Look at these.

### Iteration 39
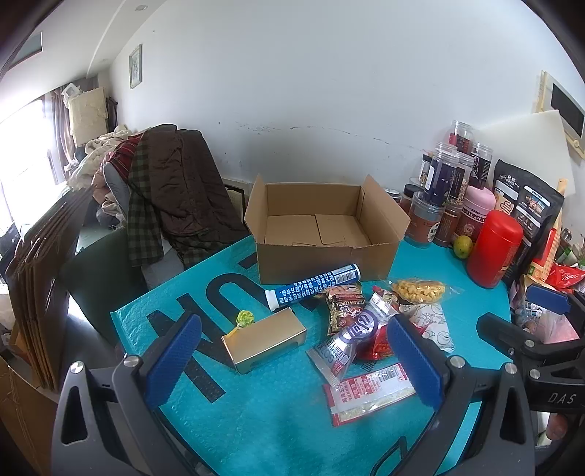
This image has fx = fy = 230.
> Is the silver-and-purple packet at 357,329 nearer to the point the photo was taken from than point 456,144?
Yes.
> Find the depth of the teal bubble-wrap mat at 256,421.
Somewhere near 19.6 cm.

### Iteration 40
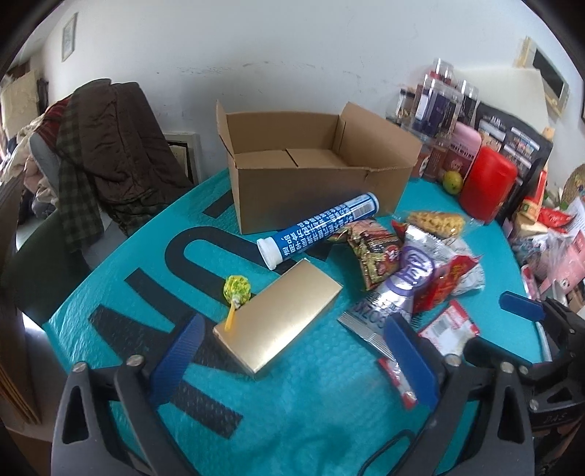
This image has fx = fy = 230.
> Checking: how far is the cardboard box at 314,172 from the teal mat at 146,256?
The distance is about 19.9 cm.
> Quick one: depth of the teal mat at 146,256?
20.9 cm.
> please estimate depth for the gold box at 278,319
16.1 cm or so.

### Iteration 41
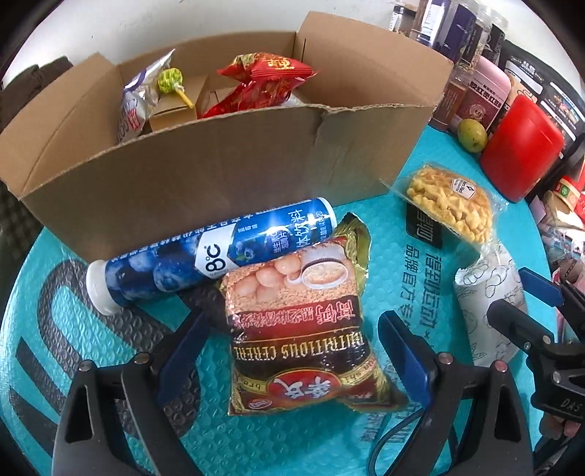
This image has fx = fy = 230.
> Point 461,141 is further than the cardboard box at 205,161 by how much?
Close to 16.7 cm.
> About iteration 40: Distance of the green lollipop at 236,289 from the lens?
Depth: 18.7 cm.

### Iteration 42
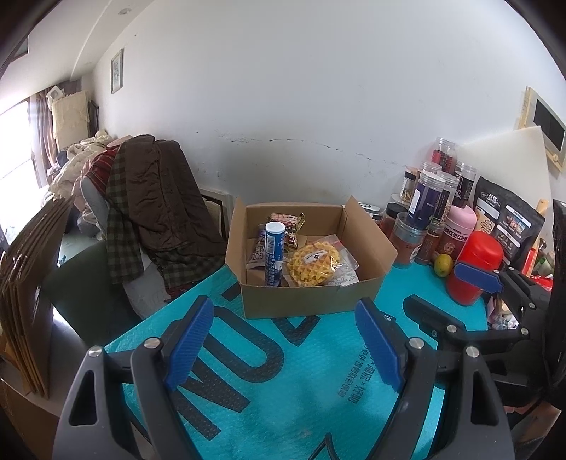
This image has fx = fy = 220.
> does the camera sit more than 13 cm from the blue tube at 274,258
Yes.
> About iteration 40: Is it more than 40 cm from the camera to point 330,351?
No.
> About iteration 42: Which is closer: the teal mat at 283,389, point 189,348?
Point 189,348 sits closer.
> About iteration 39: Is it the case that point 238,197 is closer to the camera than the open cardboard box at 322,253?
No.
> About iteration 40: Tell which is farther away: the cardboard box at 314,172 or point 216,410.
The cardboard box at 314,172 is farther.
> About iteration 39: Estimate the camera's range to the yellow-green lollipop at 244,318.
Approximately 28.9 cm.
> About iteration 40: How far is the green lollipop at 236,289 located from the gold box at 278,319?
About 4.9 cm.
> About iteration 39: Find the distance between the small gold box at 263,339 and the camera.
25.2 cm, roughly.
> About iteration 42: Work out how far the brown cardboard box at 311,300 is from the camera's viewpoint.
31.9 cm or so.
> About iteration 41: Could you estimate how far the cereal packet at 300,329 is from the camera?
Roughly 7.6 cm.
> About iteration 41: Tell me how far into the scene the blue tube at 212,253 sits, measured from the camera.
Around 10.2 cm.
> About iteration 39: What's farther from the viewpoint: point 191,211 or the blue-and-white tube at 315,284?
Point 191,211, by depth.
